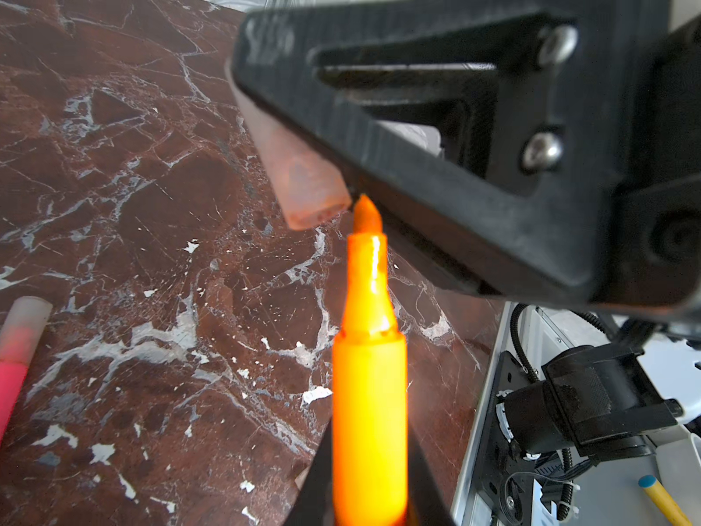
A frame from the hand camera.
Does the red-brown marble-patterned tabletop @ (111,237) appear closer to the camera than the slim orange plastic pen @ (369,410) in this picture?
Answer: no
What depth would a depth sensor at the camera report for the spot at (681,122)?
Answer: 5.1 cm
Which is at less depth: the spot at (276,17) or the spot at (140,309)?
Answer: the spot at (276,17)
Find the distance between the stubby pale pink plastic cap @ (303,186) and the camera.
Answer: 6.5 cm
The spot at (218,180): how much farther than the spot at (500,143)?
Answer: 25.2 cm
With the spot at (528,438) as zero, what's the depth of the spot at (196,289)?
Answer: -5.8 cm
